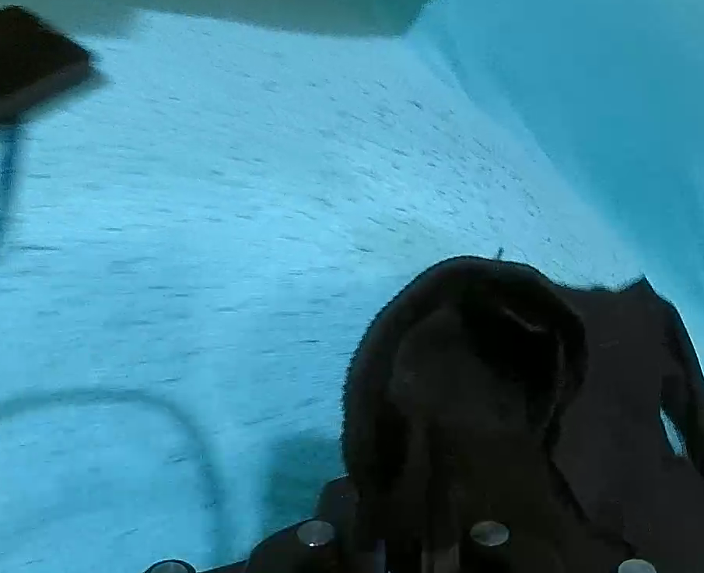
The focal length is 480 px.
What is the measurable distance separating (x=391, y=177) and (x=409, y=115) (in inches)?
4.56

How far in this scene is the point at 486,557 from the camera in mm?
67

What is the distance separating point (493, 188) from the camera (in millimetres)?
373

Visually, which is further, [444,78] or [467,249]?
[444,78]

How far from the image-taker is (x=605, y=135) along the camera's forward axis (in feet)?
1.744

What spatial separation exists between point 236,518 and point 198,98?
0.188 meters

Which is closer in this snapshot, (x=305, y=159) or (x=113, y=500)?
(x=113, y=500)

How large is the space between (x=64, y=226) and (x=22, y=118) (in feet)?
0.191

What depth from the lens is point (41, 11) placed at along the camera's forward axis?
185 mm

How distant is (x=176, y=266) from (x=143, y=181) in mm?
40

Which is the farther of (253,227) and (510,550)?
(253,227)

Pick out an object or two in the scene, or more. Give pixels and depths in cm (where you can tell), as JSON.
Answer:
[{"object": "turquoise blanket", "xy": [207, 240], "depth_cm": 16.8}, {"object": "black pants", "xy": [502, 395]}]

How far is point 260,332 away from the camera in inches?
6.20

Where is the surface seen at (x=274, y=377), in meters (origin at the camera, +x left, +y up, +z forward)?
(0.025, -0.029, 0.150)

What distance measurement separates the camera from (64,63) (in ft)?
0.519

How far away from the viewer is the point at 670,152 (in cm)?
52.3

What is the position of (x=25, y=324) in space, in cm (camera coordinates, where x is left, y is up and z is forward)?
(9.1, -0.9, 11.0)

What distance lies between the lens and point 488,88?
529mm
